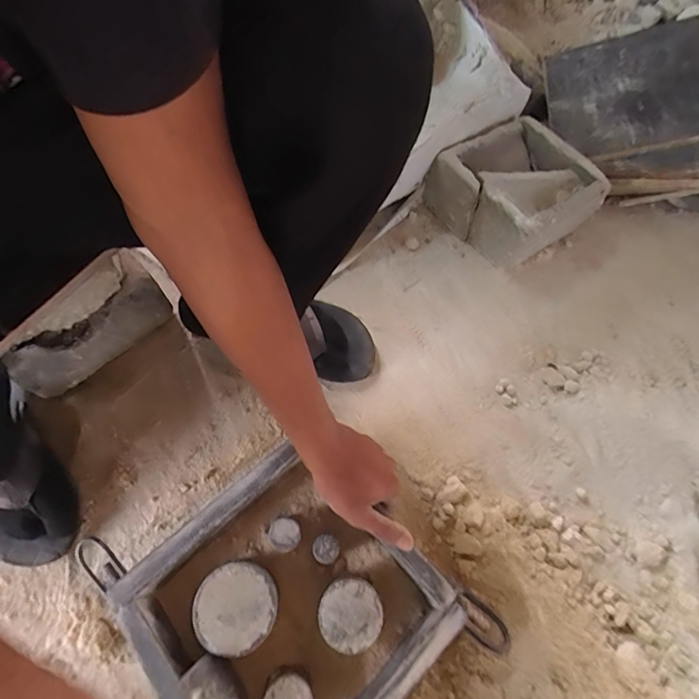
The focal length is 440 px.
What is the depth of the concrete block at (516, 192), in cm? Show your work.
Edge pixels: (463, 142), (561, 239)
True size ≈ 22.4 cm
Apparent size = sqrt((561 - 463)^2 + (239 - 142)^2) = 138 px
Depth = focal length * true size / apparent size = 440 * 22.4 / 138 = 71.4 cm
